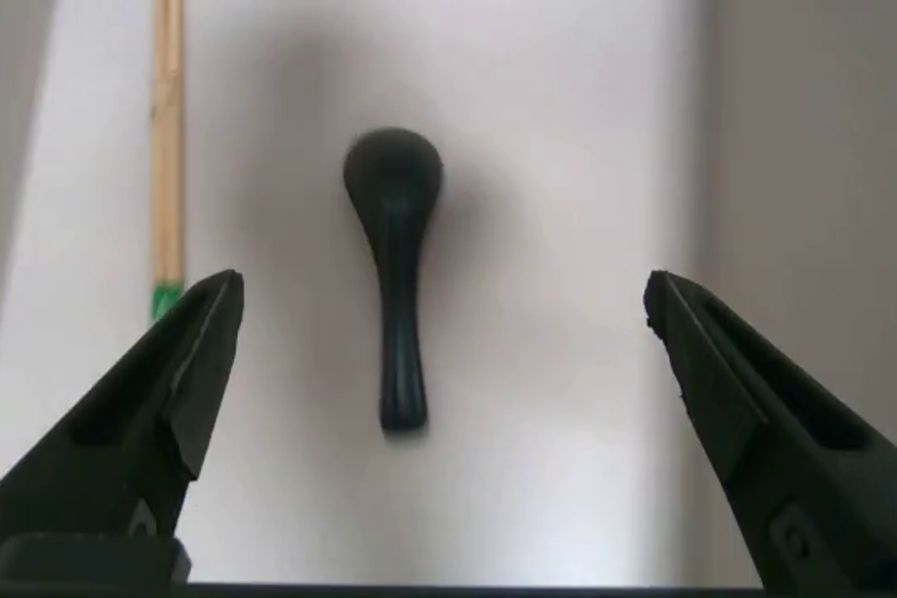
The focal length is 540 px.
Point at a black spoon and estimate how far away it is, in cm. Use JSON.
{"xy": [394, 168], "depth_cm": 25.9}
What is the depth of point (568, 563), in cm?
25.5
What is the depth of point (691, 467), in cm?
25.6
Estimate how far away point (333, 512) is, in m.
0.254
